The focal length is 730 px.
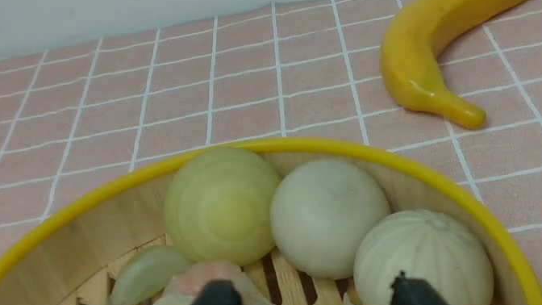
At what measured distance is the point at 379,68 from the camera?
0.469 m

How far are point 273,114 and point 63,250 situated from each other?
6.57 inches

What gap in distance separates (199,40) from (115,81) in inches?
2.86

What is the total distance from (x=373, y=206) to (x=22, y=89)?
350 mm

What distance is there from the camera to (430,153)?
38.9 centimetres

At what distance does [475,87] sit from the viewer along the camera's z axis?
42.9 centimetres

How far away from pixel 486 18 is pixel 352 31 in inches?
3.68

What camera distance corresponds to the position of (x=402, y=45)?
0.433m

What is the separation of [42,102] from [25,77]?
1.96 inches

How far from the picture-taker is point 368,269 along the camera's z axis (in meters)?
0.270

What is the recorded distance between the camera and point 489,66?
44.5 cm

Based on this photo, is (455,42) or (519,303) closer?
(519,303)

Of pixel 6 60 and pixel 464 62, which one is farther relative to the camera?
pixel 6 60

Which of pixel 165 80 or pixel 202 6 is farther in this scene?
pixel 202 6

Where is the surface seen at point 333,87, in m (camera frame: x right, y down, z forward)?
(0.040, -0.042, 0.463)

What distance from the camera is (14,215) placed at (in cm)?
42.5

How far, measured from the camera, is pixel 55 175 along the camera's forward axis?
1.478 feet

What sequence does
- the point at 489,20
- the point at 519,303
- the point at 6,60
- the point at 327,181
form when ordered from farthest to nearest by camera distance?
the point at 6,60 → the point at 489,20 → the point at 327,181 → the point at 519,303

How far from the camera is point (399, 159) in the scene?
0.311 metres

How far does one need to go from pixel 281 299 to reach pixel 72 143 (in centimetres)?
21.7

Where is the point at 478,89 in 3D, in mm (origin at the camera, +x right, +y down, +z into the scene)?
(123, -37, 427)

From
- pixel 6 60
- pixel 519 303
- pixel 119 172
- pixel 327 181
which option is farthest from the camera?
pixel 6 60

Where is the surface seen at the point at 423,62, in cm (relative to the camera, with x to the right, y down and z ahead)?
(8.9, -5.3, 42.2)
